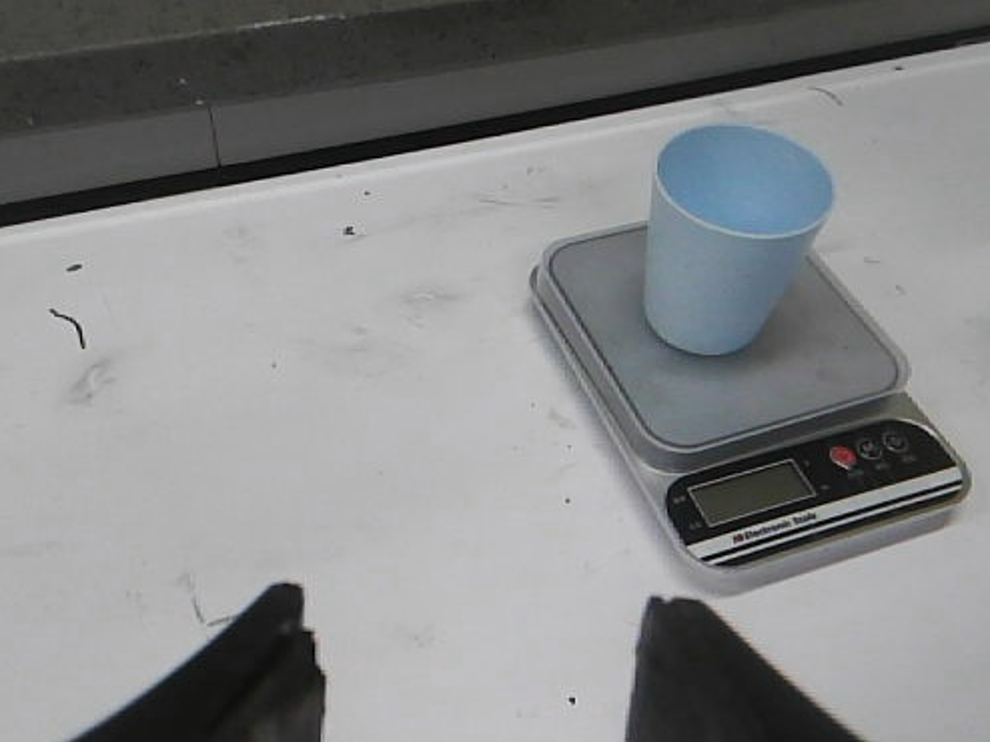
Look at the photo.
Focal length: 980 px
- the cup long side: 102 mm.
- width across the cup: 67 mm.
